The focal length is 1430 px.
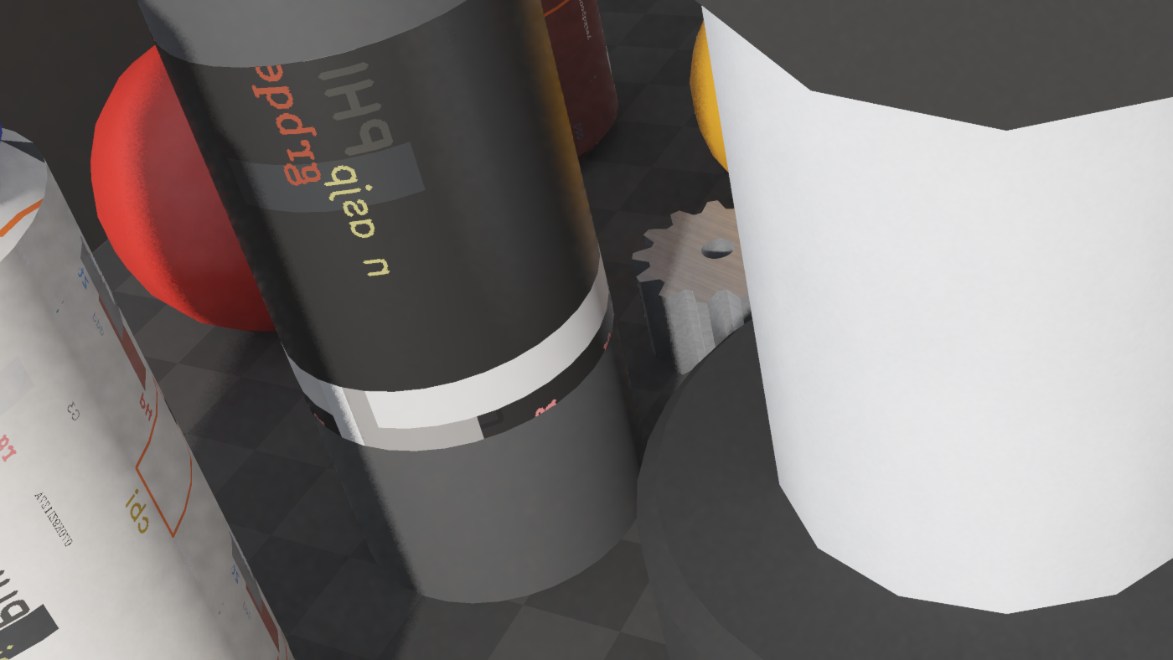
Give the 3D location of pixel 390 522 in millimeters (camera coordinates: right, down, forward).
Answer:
(-36, 35, 263)

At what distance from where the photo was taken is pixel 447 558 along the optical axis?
26.4 centimetres

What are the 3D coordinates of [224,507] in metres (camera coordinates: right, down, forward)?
(-0.077, 0.038, 0.307)

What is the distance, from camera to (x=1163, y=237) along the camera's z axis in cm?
16.6

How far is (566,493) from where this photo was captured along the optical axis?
10.25 inches

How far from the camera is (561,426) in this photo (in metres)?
0.252

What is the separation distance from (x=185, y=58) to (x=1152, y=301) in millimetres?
136

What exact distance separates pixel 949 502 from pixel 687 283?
0.117m

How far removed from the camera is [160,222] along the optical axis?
0.311 m

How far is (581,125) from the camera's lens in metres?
0.377

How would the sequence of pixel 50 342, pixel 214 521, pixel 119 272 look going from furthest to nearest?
pixel 119 272 → pixel 214 521 → pixel 50 342

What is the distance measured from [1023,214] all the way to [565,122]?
9.6 centimetres

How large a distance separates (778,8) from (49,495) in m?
0.105

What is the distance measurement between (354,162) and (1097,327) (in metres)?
0.106

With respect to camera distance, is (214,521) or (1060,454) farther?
(214,521)

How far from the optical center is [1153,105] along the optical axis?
0.154 metres

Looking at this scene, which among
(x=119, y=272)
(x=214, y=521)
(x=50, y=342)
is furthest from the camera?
(x=119, y=272)

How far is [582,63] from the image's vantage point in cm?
37.0

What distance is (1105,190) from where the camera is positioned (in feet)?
0.523

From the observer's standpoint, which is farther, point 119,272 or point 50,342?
point 119,272

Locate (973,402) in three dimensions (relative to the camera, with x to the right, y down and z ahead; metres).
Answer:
(0.048, 0.009, 0.179)

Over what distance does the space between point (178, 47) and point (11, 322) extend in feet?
0.197
